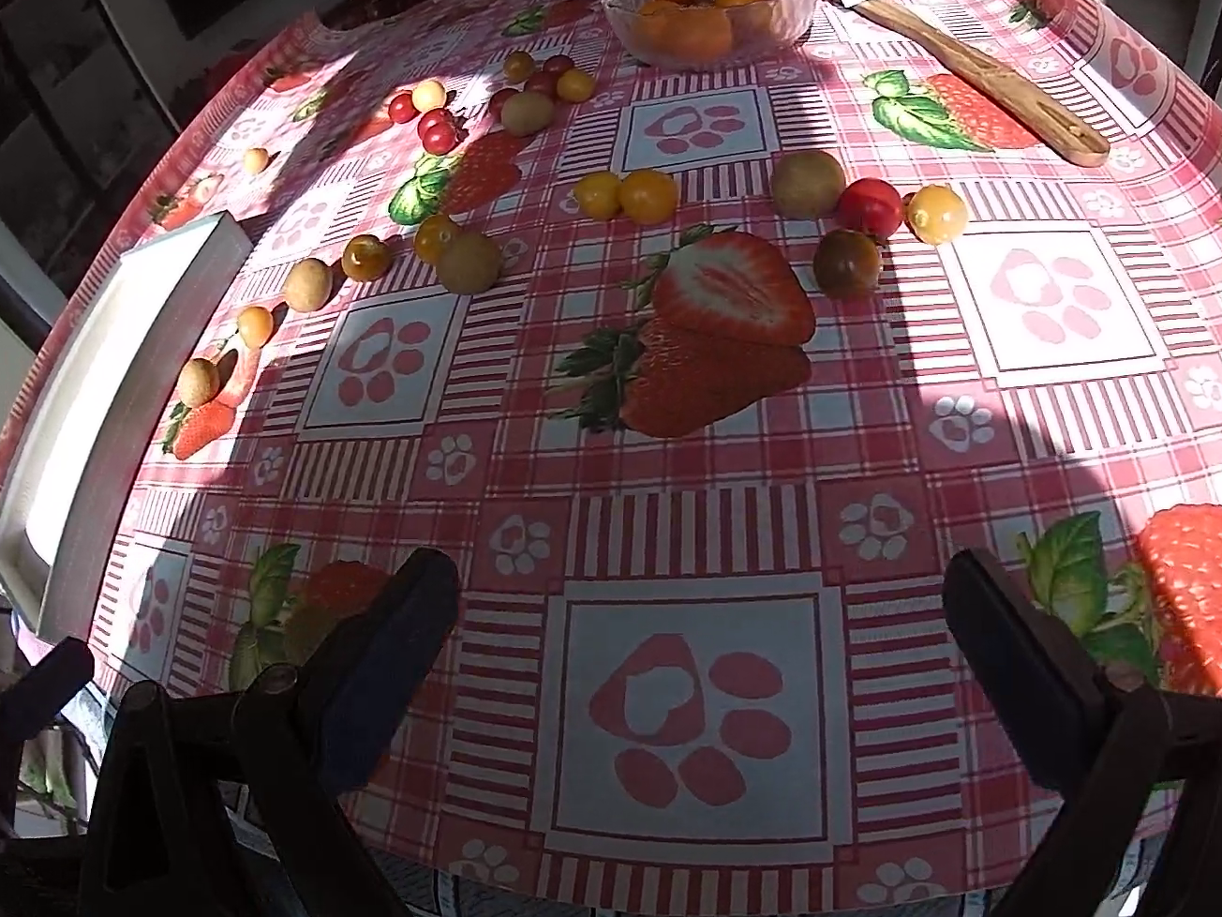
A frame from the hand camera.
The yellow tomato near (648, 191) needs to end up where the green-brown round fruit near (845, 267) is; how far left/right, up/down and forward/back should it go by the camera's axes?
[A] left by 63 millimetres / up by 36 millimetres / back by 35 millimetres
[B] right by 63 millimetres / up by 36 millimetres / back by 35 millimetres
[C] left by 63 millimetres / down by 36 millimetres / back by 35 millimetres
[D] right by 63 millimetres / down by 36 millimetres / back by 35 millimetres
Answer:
D
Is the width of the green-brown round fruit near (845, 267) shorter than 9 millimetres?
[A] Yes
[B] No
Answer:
B
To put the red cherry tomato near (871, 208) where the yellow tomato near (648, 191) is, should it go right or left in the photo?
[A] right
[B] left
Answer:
B
